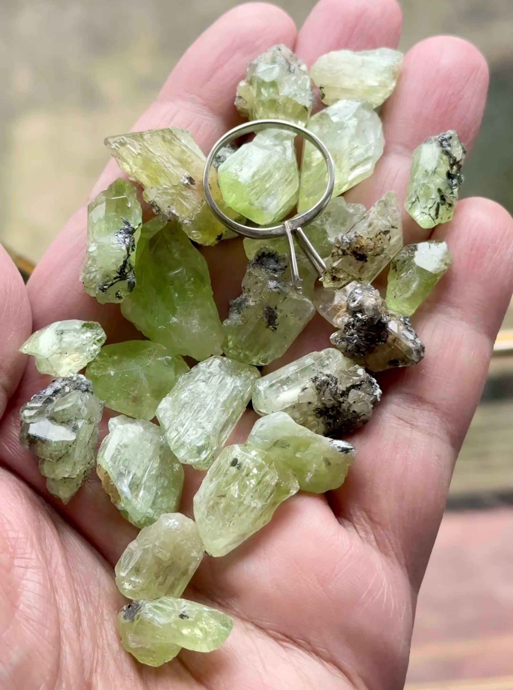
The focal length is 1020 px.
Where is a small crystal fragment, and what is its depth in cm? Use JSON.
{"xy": [319, 393], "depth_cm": 16.8}
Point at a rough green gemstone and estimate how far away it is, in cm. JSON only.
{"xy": [174, 295], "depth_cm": 17.6}
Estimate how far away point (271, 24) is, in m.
0.19
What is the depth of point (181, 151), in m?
0.18
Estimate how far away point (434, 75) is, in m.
0.18
